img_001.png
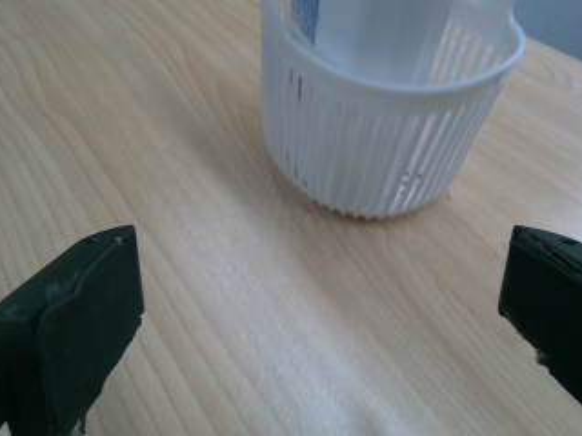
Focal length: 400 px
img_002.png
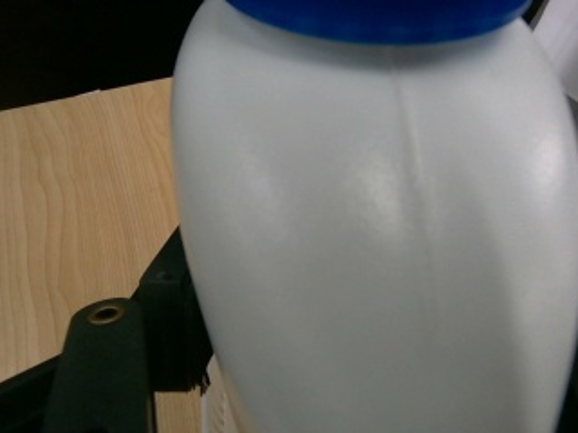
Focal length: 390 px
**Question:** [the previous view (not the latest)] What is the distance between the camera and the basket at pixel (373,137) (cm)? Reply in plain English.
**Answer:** Roughly 16.4 cm.

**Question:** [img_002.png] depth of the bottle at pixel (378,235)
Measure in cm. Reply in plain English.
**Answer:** That's 5.7 cm.

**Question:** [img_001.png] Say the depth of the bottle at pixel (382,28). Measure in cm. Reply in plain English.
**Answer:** 14.5 cm.

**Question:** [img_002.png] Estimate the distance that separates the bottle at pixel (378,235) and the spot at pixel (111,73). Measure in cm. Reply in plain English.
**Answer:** Around 132.1 cm.

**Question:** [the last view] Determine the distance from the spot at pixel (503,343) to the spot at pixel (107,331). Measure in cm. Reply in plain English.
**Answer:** That's roughly 6.3 cm.

